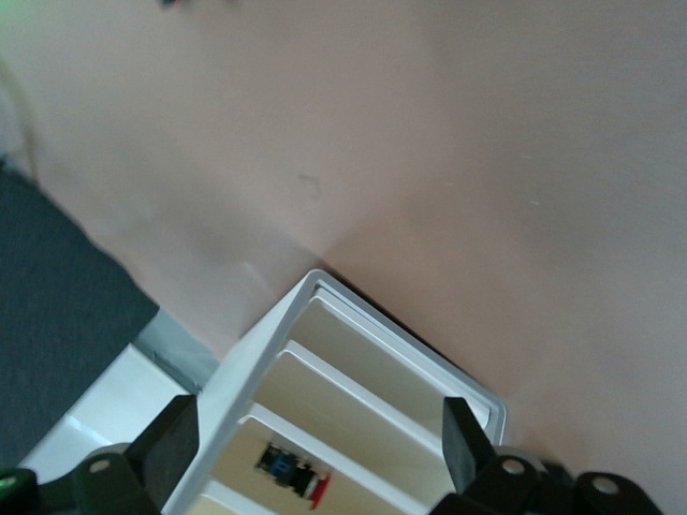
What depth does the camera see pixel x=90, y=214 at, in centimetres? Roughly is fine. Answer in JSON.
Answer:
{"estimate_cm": 62}
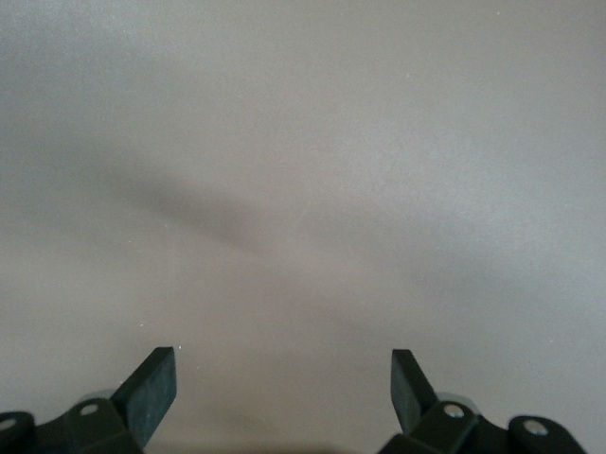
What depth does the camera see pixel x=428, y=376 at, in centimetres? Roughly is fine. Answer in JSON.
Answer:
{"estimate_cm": 33}
